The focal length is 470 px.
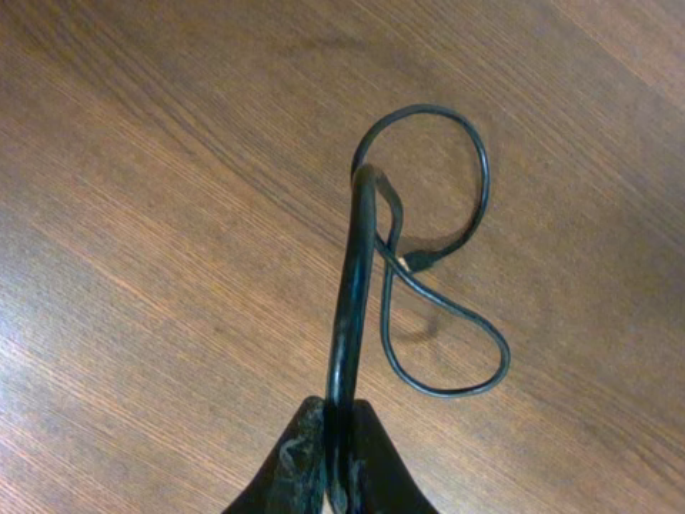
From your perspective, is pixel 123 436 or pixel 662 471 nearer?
pixel 123 436

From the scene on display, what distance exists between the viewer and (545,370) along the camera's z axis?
1.179 ft

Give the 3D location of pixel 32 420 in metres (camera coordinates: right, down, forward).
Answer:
(-0.205, 0.108, 0.304)

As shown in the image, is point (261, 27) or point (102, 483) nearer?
point (102, 483)

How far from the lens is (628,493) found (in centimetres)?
36.4

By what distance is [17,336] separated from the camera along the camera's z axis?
30.6cm

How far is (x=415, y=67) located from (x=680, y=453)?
37.8 centimetres

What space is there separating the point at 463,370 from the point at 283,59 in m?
0.268

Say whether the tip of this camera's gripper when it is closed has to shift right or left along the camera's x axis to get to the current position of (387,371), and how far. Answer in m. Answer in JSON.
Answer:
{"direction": "right", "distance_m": 0.033}

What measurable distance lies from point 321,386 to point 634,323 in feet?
0.849

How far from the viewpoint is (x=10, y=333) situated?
30.5cm

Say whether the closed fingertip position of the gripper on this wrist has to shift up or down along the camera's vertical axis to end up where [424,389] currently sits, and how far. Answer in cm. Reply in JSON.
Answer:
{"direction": "down", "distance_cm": 6.4}

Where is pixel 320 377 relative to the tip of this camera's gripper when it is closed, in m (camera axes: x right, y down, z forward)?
(-0.016, 0.053, 0.239)

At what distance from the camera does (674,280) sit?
0.380 m

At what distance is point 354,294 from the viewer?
94 mm

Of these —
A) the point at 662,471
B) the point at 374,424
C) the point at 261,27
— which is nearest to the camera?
the point at 374,424

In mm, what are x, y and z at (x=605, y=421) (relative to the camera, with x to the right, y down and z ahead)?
(210, 131, 364)

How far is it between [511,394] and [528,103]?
0.231m

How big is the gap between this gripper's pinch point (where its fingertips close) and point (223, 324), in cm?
24.6

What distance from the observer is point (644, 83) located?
38.6cm

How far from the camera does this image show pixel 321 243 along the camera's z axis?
33.9 cm

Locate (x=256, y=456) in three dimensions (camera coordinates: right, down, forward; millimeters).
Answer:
(-61, 140, 324)

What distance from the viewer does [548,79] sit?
0.373 meters

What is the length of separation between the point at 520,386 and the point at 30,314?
1.160ft

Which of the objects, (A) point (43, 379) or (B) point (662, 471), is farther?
(B) point (662, 471)

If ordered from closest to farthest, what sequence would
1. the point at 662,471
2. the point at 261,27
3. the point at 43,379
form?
the point at 43,379
the point at 261,27
the point at 662,471

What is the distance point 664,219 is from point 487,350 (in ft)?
0.627
